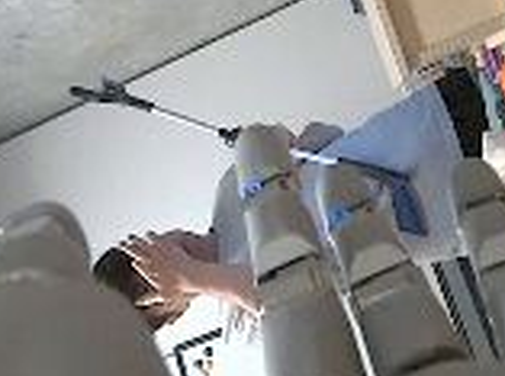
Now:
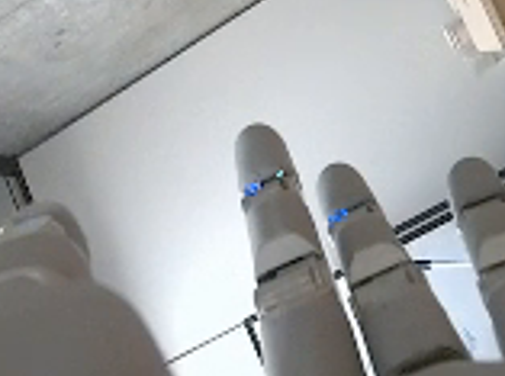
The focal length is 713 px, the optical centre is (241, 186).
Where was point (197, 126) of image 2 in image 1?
[159, 145]
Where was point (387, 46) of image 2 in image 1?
[346, 95]
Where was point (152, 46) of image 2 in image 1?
[116, 64]
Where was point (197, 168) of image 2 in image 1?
[148, 191]
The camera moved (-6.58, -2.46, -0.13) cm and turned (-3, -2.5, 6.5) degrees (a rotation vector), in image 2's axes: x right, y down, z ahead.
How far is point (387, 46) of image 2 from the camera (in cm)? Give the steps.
In image 1: (346, 95)
Lens distortion: small, but non-square pixels can throw off triangulation
Depth ≈ 235.1 cm
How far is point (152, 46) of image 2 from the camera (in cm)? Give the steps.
In image 1: (116, 64)
Lens distortion: small, but non-square pixels can throw off triangulation
Depth ≈ 239.8 cm
